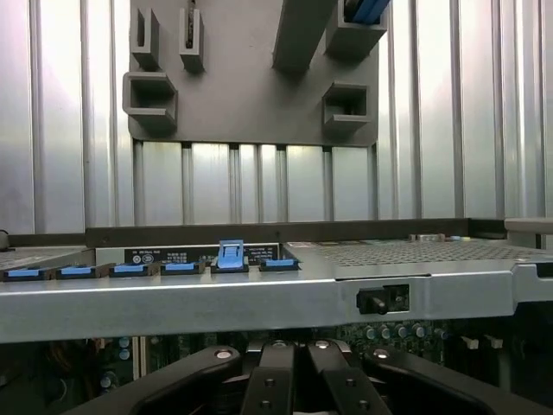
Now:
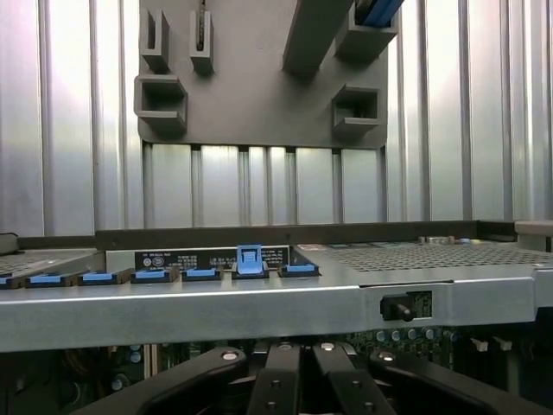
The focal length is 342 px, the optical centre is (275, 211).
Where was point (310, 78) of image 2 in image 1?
[301, 76]
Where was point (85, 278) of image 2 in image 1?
[63, 272]
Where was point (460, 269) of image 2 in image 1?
[441, 263]
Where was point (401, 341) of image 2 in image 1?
[391, 338]
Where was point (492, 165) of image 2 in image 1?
[483, 163]
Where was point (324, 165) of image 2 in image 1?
[315, 163]
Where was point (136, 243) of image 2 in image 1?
[125, 240]
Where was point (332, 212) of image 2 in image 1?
[323, 210]
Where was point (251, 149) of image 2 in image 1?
[241, 146]
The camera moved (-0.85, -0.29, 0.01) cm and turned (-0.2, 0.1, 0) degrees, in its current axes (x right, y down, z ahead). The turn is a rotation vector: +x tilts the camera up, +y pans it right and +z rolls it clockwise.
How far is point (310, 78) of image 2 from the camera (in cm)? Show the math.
In image 1: (301, 76)
Lens distortion: small
Without the rotation = (301, 76) rotated by (0.2, -0.1, 0) degrees = (300, 75)
Disparity in x = 300 - 310 = -10 px
Pixels from centre = 300 - 275 = 25 px
Depth = (focal length * move right - pixels from centre * move ahead) / disparity = (342 * (-0.85) - 25 * 0.01) / (-10) = (-290.7 - 0.25) / (-10) = -290.95 / (-10) = 29.1 cm
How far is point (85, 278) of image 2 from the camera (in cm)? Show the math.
In image 1: (63, 272)
Lens distortion: small
Without the rotation = (63, 272) rotated by (0.2, -0.1, 0) degrees = (62, 271)
Disparity in x = 62 - 85 = -23 px
Pixels from centre = 62 - 275 = -213 px
Depth = (focal length * move right - pixels from centre * move ahead) / disparity = (342 * (-0.85) - (-213) * 0.01) / (-23) = (-290.7 - (-2.13)) / (-23) = -288.57 / (-23) = 12.5 cm
